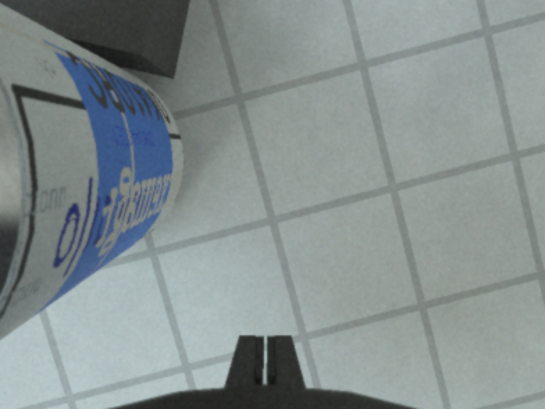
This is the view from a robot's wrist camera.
[request] Give the 3D distance separating pixel 275,74 and pixel 74,256.
[reply] 4.3 in
[request] Which sits further from the lens, pixel 529,393 or pixel 74,256?
[reply] pixel 529,393
[request] Please tell me the depth of pixel 164,333 as seen from the camera.
[reply] 7.2 in
[request] What's the length of the vector from pixel 164,333 to pixel 395,102?
[reply] 4.6 in
[request] is the camera less than 17 in away from pixel 395,102
Answer yes or no.
[reply] yes
[request] What's the distance from my viewpoint to pixel 531,365?
[reply] 7.3 in
[request] So how far away from us is pixel 275,74 in this picture?
[reply] 6.8 in
[request] How far is pixel 75,68 from where the picture was taken?
[reply] 3.5 in
